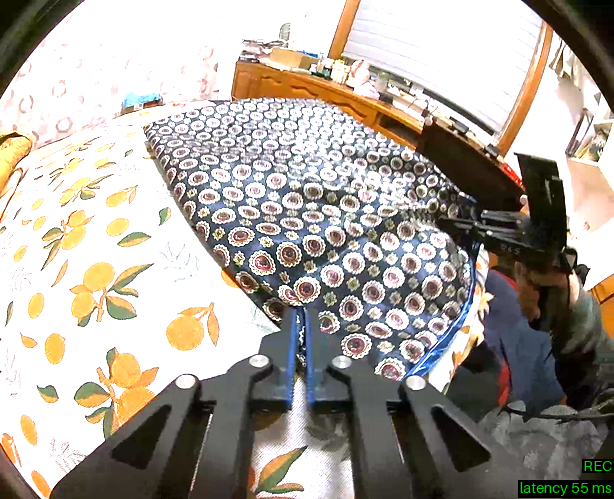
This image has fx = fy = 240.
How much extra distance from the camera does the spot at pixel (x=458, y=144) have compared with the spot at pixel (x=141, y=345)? about 45.0 centimeters
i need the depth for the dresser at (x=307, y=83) about 119.0 centimeters
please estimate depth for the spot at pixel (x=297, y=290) about 12.9 centimeters
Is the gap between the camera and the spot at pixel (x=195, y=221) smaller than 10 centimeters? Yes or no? no
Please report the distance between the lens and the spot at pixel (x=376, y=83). about 114.7 centimeters
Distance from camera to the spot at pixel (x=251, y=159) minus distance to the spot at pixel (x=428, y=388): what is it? about 13.1 centimeters
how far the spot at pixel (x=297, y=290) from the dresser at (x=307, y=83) about 154.0 centimeters
